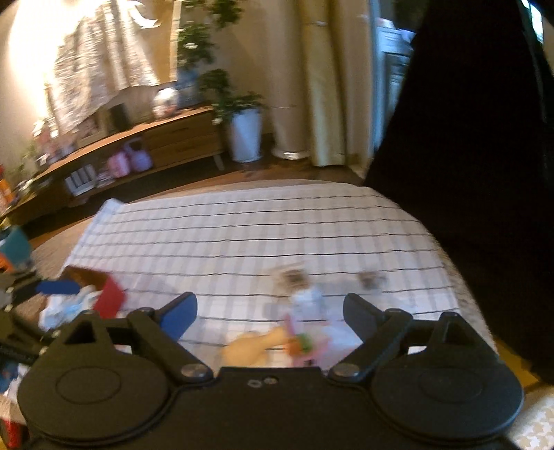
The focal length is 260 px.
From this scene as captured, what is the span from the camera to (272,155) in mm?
1904

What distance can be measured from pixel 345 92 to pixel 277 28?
589mm

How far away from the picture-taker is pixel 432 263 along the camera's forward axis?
40.8 centimetres

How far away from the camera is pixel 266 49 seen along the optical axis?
1.340 metres

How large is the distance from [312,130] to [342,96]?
11.83 inches

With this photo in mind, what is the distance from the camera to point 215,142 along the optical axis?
166.5 cm

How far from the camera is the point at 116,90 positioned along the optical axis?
4.591 ft

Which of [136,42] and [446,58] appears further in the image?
[136,42]

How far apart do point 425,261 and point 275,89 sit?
1.506m

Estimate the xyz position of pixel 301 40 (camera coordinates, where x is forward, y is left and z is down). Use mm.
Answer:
(1232, -178, -1198)

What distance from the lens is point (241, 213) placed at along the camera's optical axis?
59.8 centimetres

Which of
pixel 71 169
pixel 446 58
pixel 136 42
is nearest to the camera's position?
pixel 446 58

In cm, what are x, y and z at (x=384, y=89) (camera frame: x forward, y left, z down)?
(128.9, -69.4, -90.9)

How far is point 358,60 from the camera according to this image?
1.149m

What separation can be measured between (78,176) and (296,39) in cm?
190.1

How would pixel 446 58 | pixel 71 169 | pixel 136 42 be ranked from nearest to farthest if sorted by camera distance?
pixel 446 58 < pixel 136 42 < pixel 71 169

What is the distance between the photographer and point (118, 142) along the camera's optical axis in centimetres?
148.9

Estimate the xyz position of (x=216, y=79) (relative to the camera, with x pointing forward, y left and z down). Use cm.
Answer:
(151.5, 38.4, -109.2)

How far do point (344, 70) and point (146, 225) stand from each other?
1363 mm

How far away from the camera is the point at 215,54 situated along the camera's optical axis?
1.419 m

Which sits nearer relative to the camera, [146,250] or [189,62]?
[146,250]

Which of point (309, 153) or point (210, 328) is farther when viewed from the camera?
point (309, 153)

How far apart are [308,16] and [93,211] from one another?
203.4 centimetres
